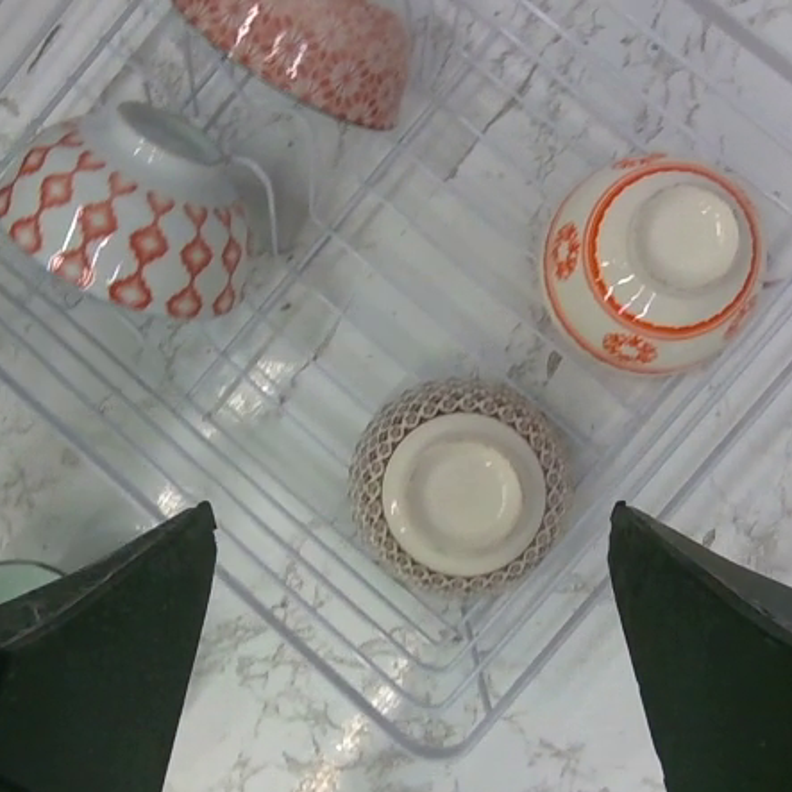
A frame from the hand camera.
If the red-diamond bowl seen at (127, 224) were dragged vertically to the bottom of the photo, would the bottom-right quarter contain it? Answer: no
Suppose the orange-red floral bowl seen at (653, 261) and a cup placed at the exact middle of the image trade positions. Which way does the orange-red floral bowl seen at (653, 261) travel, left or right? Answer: left
